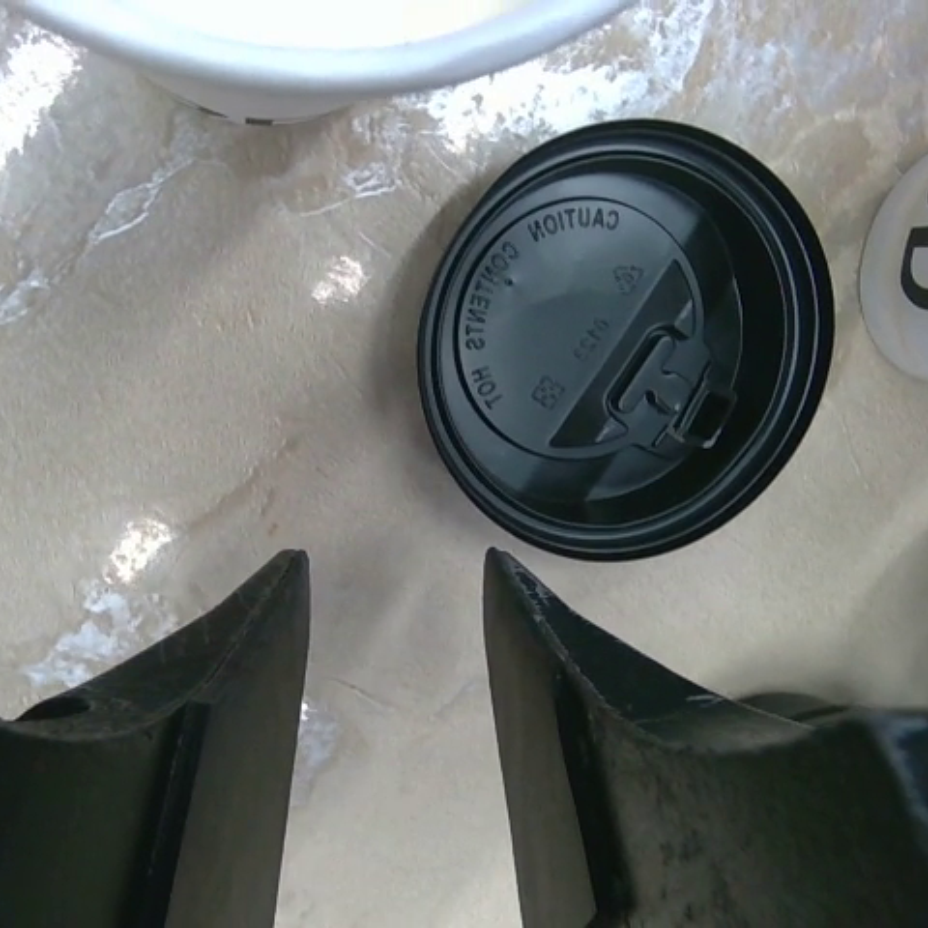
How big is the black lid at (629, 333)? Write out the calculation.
Real span ≈ 9.2 cm
Endpoints: (512, 531), (740, 150)
Apparent span = √((740 − 512)² + (531 − 150)²) = 444 px
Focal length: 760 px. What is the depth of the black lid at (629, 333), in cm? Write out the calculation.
Distance = focal length × real span ÷ apparent span = 760 × 9.2 ÷ 444 = 15.7 cm
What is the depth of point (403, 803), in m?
0.20
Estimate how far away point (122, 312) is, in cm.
15.6
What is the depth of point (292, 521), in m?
0.18
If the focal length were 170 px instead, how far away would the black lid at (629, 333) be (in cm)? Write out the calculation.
Distance = focal length × real span ÷ apparent span = 170 × 9.2 ÷ 444 = 3.5 cm
